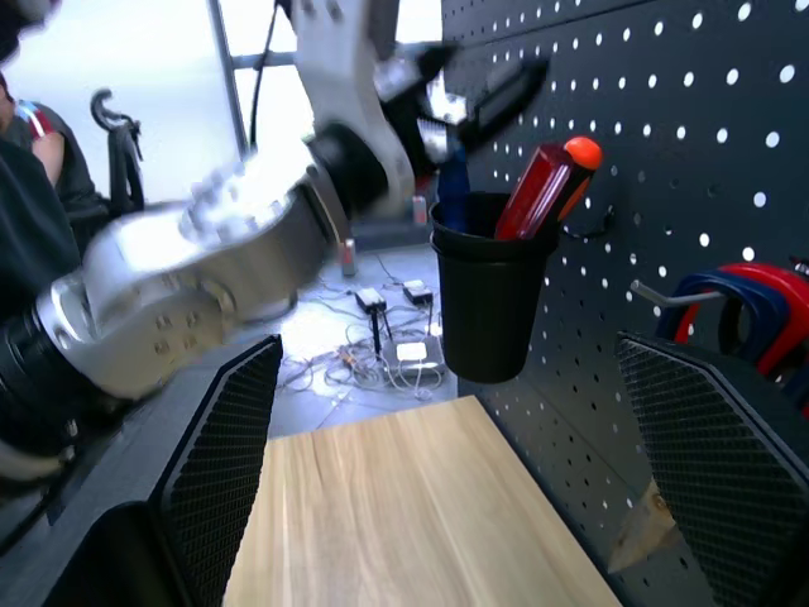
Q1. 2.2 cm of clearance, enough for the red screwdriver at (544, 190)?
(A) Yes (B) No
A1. B

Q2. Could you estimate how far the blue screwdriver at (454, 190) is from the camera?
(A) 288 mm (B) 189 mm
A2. A

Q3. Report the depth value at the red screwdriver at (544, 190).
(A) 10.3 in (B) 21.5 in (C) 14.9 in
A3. A

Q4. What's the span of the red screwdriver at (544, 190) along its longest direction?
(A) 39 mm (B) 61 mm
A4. B

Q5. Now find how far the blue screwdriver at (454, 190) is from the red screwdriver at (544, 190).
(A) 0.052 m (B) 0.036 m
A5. A

